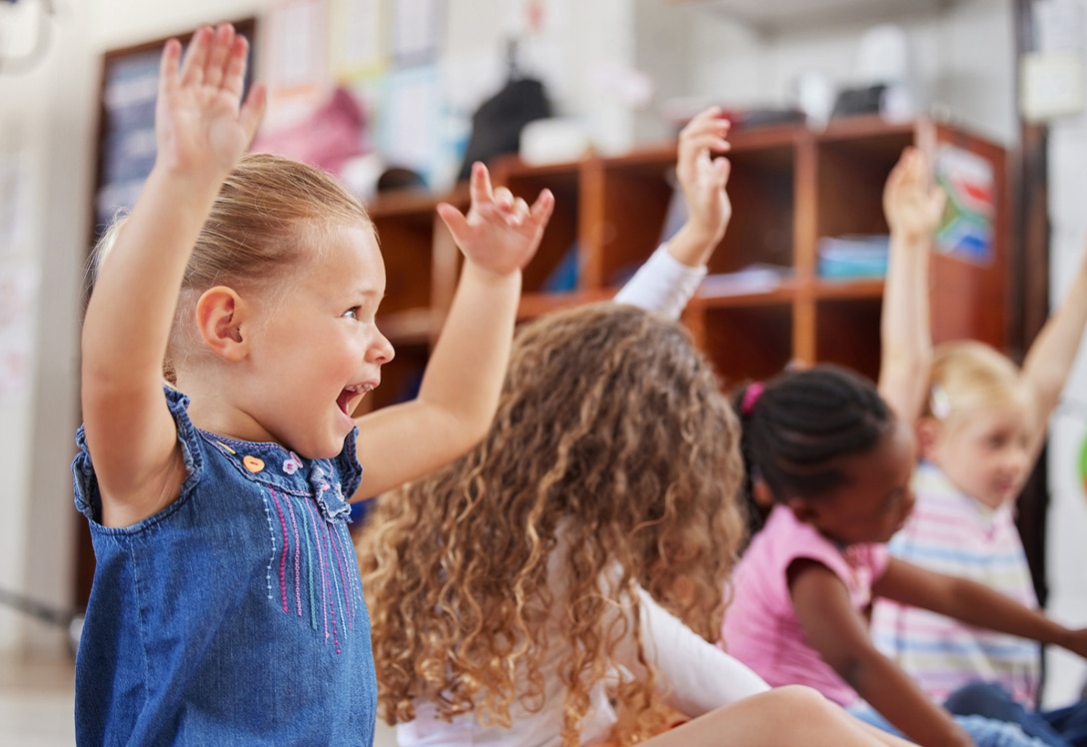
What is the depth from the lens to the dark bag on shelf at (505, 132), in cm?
378.3
